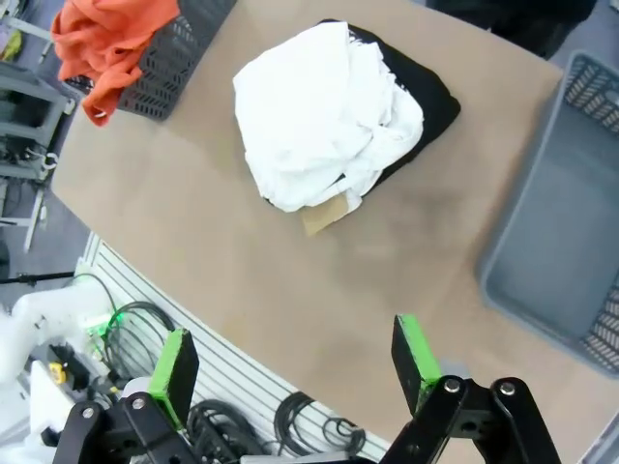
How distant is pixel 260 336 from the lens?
510 mm

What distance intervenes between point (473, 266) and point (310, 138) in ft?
0.843

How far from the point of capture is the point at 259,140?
41.0 cm

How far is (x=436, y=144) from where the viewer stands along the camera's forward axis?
16.99 inches

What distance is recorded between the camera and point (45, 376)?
81.9 cm

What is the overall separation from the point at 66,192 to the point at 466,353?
83.1 centimetres

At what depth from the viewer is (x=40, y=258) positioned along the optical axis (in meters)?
1.981

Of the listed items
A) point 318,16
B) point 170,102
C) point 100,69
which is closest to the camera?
point 100,69

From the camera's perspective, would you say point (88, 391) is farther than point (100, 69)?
Yes

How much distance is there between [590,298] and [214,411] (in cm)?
73.6

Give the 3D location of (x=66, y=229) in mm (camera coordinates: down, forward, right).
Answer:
(-67, 1869, -1551)

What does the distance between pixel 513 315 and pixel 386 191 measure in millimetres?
228

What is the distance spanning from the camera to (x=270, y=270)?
50.4cm

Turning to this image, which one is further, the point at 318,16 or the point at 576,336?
the point at 318,16

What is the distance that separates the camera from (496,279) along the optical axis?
0.408 meters

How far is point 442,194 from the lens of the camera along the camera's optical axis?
0.431m

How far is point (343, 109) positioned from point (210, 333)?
1.770 ft

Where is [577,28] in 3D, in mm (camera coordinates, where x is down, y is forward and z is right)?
(-941, 1023, 1186)

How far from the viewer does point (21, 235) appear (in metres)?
2.070

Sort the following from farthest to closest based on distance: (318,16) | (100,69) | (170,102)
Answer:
1. (170,102)
2. (318,16)
3. (100,69)

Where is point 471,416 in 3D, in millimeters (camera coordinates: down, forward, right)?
(52, 89, 48)

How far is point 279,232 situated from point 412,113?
0.245 m
